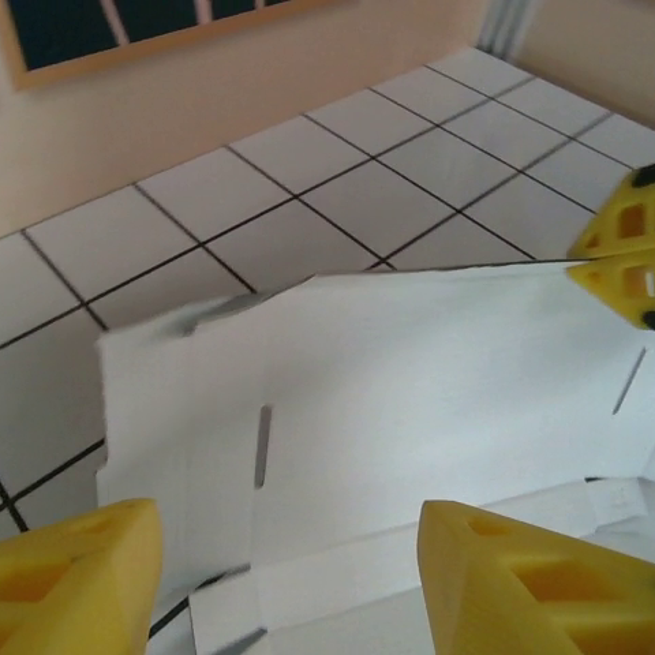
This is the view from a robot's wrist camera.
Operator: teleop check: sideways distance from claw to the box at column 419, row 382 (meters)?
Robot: 0.054m to the right
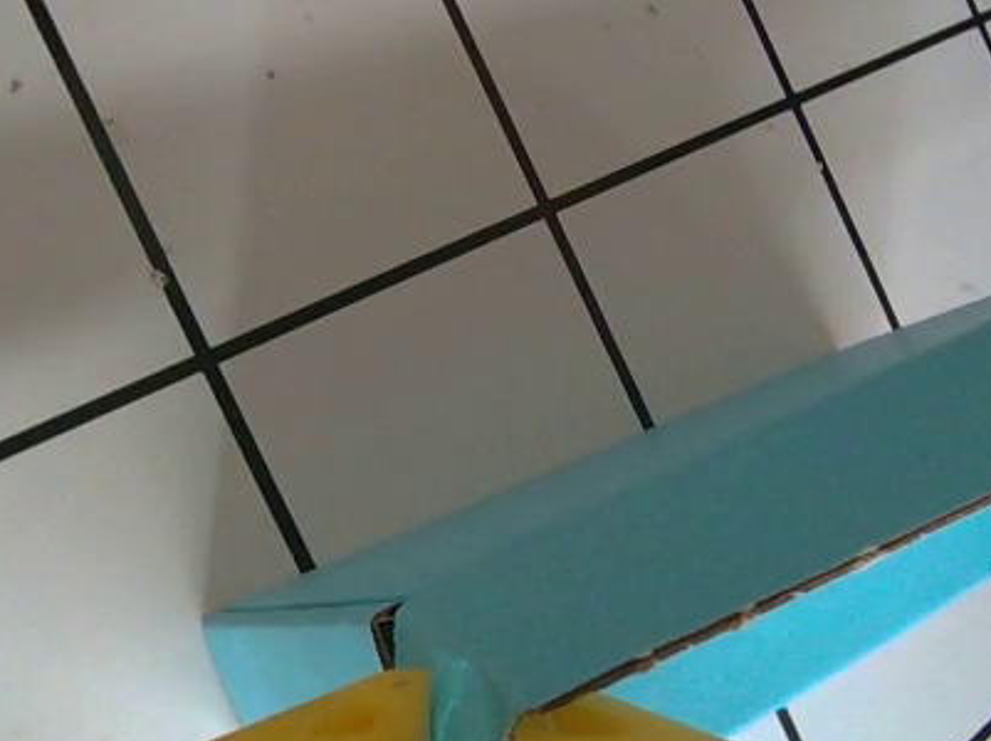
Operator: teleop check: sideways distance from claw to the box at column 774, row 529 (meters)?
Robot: 0.033m to the right
